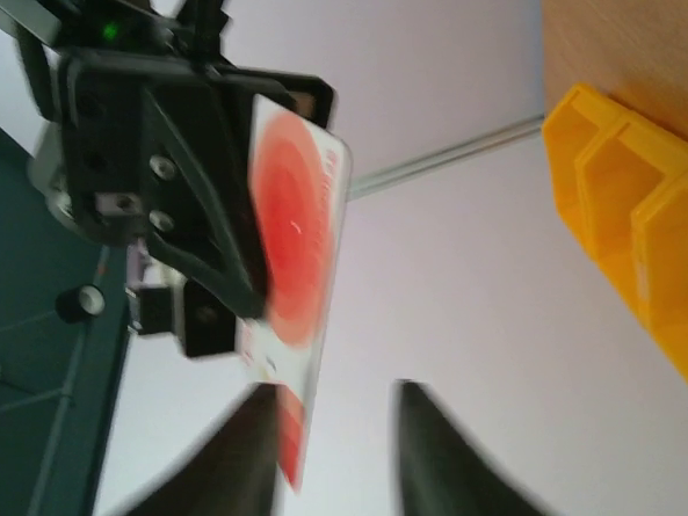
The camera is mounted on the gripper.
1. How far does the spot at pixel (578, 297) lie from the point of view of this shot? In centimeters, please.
68.1 cm
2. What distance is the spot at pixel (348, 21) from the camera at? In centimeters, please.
68.4 cm
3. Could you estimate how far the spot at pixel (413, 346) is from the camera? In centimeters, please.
73.3 cm
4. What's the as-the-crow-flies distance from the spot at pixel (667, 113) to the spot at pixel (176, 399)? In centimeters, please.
84.3 cm
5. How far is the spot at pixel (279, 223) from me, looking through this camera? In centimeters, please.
11.3 cm
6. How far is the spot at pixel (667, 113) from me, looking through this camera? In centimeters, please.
43.2 cm
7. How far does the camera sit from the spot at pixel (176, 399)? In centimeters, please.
84.0 cm
